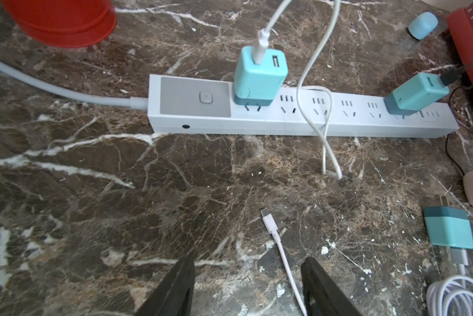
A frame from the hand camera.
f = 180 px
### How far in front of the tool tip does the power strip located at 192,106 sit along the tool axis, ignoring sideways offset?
approx. 4.5 in

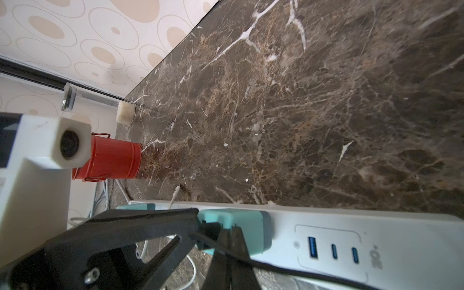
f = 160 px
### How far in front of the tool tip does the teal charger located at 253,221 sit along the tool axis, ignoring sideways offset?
approx. 0.8 in

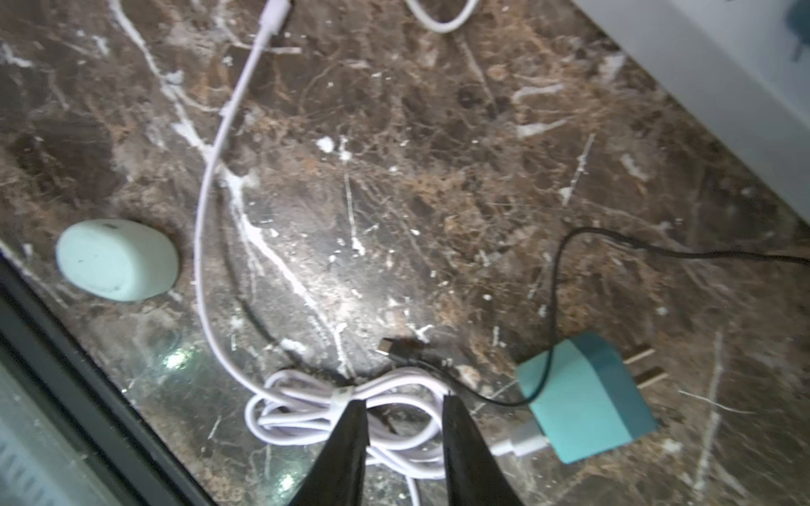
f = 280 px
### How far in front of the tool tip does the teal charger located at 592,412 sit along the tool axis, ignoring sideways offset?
approx. 0.8 in

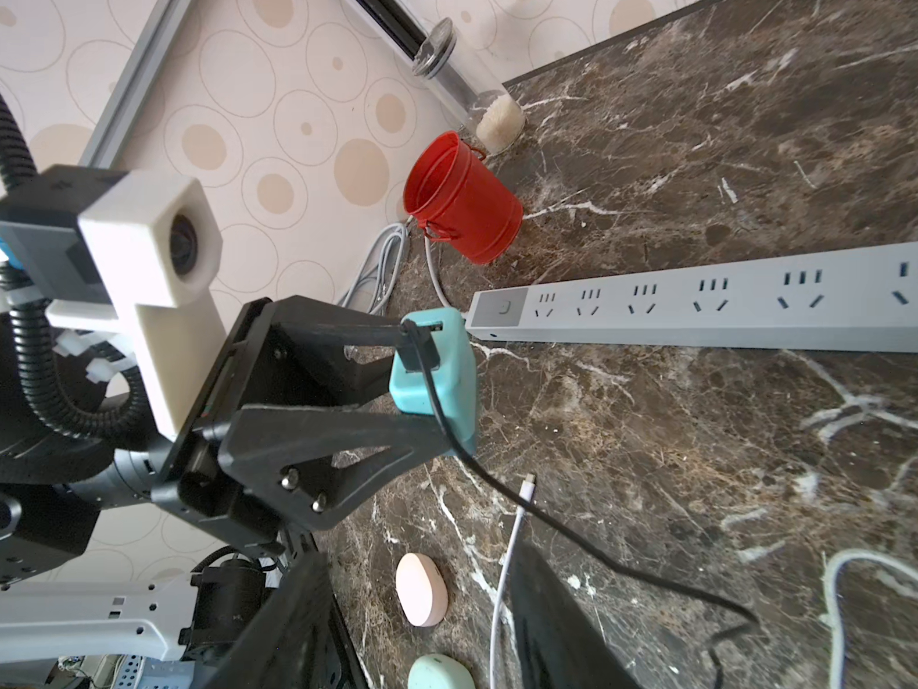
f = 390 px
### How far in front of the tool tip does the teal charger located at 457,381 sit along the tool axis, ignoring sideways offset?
approx. 2.2 in

